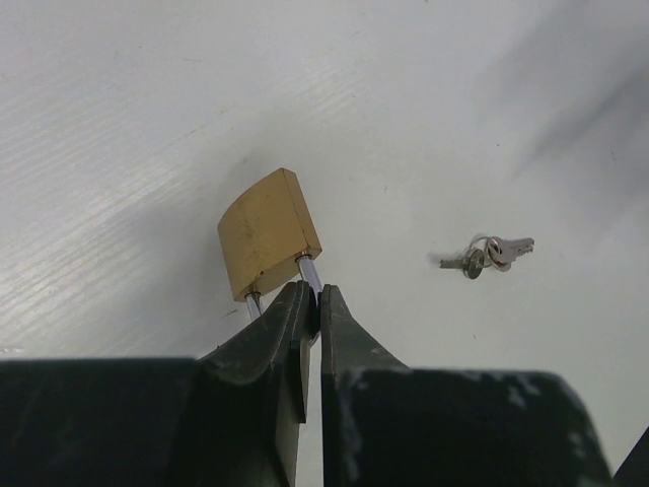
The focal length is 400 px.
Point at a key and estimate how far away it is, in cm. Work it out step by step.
Location: (503, 251)
Edge pixels: (509, 268), (510, 241)
Span in pixels = sqrt((510 - 509)^2 + (268 - 241)^2) = 27 px
Physical span: about 1.8 cm
Depth = focal length * physical span / span in pixels = 400 * 1.8 / 27 = 26.7 cm
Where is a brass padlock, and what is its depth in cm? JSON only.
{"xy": [267, 230], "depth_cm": 16.0}
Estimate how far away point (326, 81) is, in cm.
21.2
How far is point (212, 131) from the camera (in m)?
0.19
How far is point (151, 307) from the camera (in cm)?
18.2
